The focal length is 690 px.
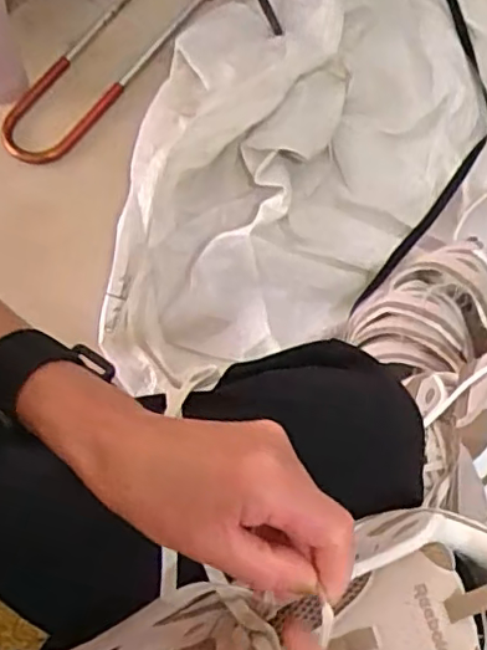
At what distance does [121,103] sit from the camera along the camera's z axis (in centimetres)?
104.1

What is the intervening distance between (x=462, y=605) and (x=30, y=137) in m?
0.889

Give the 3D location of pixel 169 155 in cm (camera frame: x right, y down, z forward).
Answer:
(-8.3, -19.3, 87.9)

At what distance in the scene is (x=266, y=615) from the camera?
0.322 m

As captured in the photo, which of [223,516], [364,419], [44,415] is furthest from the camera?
[364,419]

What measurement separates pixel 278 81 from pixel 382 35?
0.208m

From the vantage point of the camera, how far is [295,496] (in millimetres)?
258

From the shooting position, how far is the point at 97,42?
44.00 inches

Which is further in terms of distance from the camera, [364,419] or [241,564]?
[364,419]

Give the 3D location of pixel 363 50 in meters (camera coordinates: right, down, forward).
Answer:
(0.176, -0.382, 1.048)

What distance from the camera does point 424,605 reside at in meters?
0.316

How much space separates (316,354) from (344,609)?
0.548 ft

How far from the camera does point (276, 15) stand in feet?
3.548

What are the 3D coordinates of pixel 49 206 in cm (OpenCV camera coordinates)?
(-25.2, -14.8, 98.7)

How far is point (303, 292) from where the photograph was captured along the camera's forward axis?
0.849 metres

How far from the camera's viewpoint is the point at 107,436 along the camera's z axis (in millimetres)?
281

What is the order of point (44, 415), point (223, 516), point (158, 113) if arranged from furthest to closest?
point (158, 113) > point (44, 415) > point (223, 516)

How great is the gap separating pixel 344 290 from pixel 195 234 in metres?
0.207

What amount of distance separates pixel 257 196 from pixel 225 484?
703 mm

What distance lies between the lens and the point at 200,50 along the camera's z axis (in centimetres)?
99.9

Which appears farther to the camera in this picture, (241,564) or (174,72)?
(174,72)

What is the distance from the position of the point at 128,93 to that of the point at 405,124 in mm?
384
